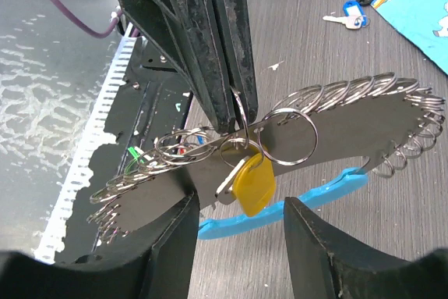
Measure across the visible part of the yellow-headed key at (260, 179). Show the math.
Actual size ≈ 1.9 cm
Endpoints: (239, 201), (272, 167)
Size in the image = √((272 − 239)² + (201 − 167)²) = 47 px
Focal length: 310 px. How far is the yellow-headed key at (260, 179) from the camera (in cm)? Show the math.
Depth = focal length × actual size / size in the image = 310 × 1.9 / 47 = 12.5 cm
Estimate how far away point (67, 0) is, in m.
0.49
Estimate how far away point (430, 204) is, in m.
0.32
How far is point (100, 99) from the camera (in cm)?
41.0
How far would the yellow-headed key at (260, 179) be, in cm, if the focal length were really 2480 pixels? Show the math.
Depth = focal length × actual size / size in the image = 2480 × 1.9 / 47 = 100.3 cm
